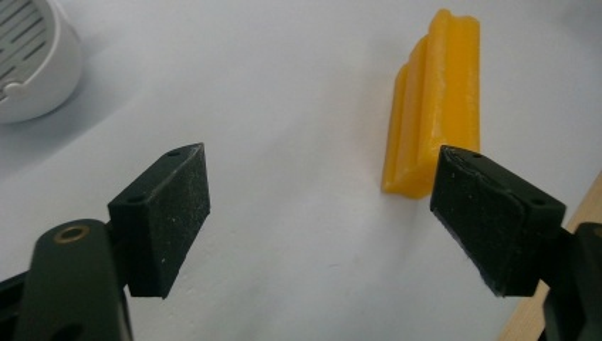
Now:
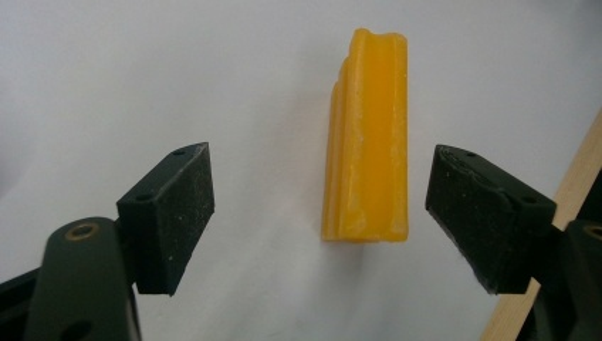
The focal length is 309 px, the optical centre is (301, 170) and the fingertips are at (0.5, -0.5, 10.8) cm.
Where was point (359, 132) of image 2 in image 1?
[442, 80]
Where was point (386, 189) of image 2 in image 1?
[463, 125]
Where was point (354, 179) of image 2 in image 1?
[437, 113]
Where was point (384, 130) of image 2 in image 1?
[461, 82]
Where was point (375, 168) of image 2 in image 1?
[454, 108]
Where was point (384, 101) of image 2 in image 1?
[461, 63]
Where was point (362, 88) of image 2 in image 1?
[445, 50]
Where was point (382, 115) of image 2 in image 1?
[460, 72]
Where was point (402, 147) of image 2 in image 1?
[476, 97]
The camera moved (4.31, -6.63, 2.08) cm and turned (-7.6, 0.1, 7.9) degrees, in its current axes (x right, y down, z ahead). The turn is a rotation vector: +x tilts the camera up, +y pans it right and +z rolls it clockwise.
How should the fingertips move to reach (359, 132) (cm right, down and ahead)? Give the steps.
Same point in image 1: (442, 80)
Lens distortion: small
Without the rotation = (442, 80) rotated by (7.6, -0.1, -7.9) degrees = (432, 14)
Disparity in y = 14 - 132 = -118 px
Pixels from centre = 14 - 170 = -156 px
Depth = (focal length * move down - pixels from centre * move ahead) / disparity = (309 * (-6.63) - (-156) * 2.08) / (-118) = (-2048.67 - (-324.48)) / (-118) = -1724.19 / (-118) = 14.6 cm
Right of the camera = (x - centre x) * depth / focal length = (359 - 301) * 14.6 / 309 = 2.7 cm
Down from the camera = (y - centre y) * depth / focal length = (132 - 170) * 14.6 / 309 = -1.8 cm
Offset = (right, down, depth) - fingertips = (2.7, -1.8, 14.6) - (0.5, -0.5, 10.8) = (2.2, -1.3, 3.8) cm
Between the fingers? no
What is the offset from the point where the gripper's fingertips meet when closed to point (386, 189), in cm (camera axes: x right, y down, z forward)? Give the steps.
Same point in image 1: (463, 125)
Lens distortion: small
Without the rotation = (463, 125) rotated by (7.6, -0.1, -7.9) degrees = (457, 59)
Disparity in y = 59 - 189 = -130 px
Pixels from centre = 59 - 170 = -111 px
Depth = (focal length * move down - pixels from centre * move ahead) / disparity = (309 * (-6.63) - (-111) * 2.08) / (-130) = (-2048.67 - (-230.88)) / (-130) = -1817.79 / (-130) = 14.0 cm
Right of the camera = (x - centre x) * depth / focal length = (386 - 301) * 14.0 / 309 = 3.9 cm
Down from the camera = (y - centre y) * depth / focal length = (189 - 170) * 14.0 / 309 = 0.9 cm
Offset = (right, down, depth) - fingertips = (3.9, 0.9, 14.0) - (0.5, -0.5, 10.8) = (3.4, 1.4, 3.2) cm
Between the fingers? no
